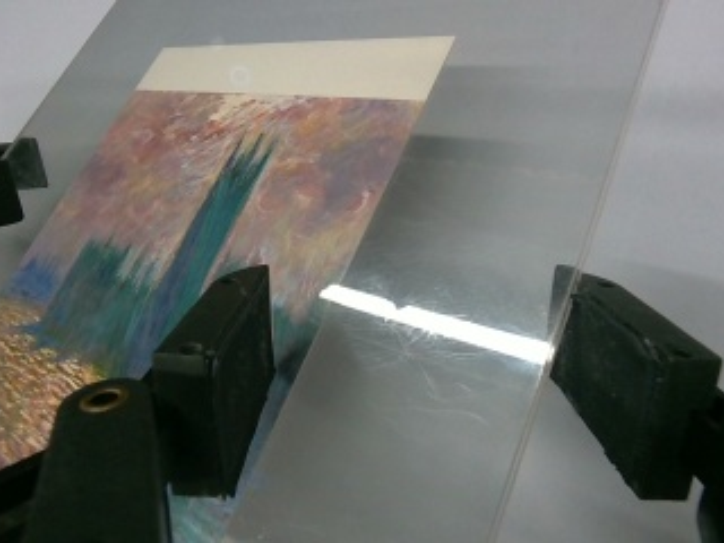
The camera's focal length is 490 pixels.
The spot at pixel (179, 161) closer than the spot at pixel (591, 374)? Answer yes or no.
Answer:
No
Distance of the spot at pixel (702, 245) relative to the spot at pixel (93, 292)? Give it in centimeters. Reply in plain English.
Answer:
~16.6 centimetres
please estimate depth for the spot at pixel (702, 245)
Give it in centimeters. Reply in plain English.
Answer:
11.6 centimetres, roughly.
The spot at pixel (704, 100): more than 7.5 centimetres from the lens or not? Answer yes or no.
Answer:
Yes
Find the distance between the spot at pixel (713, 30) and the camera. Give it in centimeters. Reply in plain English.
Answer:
The camera is 13.1 centimetres from the spot at pixel (713, 30).
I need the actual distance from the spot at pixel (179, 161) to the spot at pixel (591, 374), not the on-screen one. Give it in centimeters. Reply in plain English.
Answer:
Estimated: 14.3 centimetres.
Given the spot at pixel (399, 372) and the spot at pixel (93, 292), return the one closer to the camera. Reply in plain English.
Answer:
That would be the spot at pixel (399, 372).
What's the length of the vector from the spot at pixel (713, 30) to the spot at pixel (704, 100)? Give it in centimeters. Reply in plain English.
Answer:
About 2.2 centimetres, straight-line.
